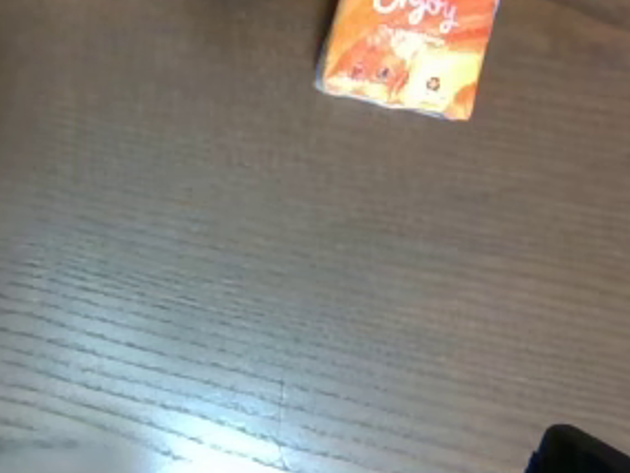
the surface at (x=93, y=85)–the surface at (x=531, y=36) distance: 16.0cm
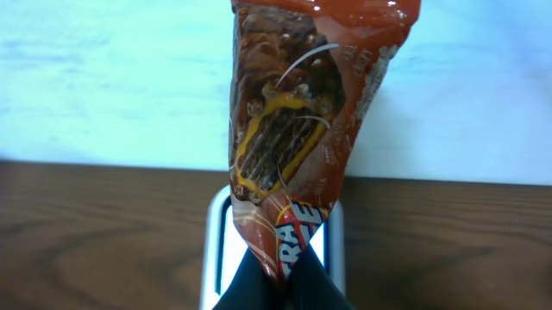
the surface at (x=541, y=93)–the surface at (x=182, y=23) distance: 24.6cm
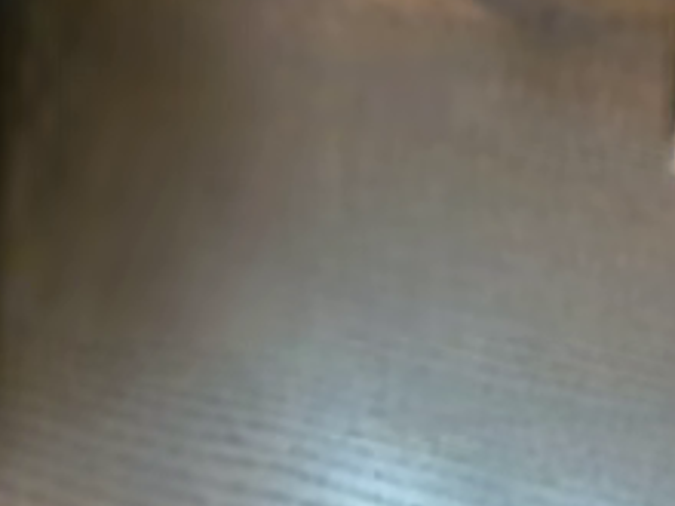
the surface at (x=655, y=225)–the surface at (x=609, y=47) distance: 4.8cm
